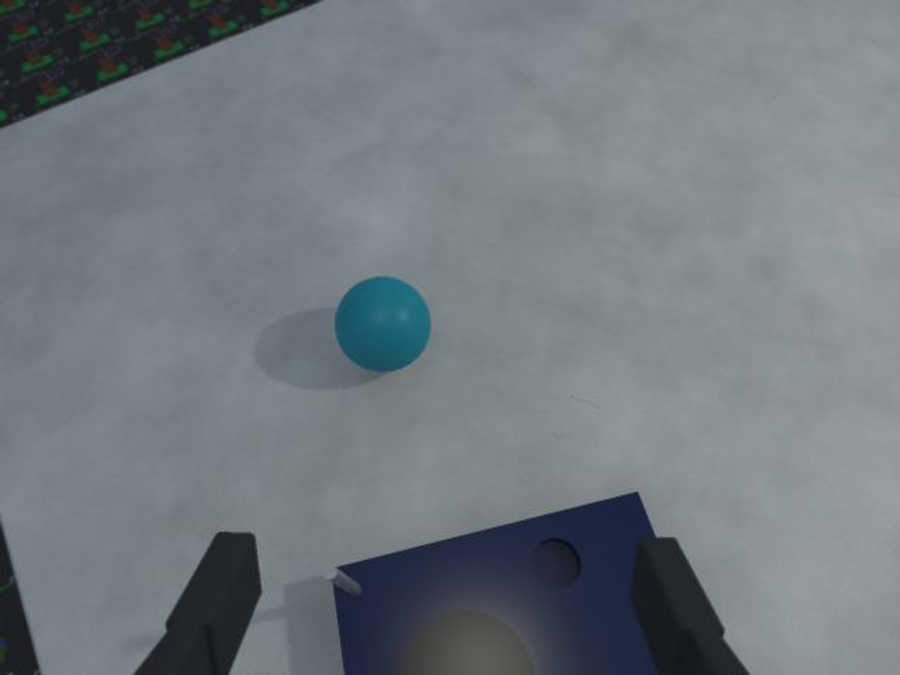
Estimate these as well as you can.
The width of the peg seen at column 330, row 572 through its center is 0.4cm.
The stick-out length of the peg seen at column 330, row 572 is 4.5cm.
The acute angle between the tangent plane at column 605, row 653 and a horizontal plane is 0 degrees.
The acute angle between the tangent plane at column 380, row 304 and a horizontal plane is 9 degrees.
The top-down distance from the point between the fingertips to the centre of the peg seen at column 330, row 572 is 3.6cm.
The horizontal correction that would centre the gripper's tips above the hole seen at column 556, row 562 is 3.9cm.
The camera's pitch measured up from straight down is 29 degrees.
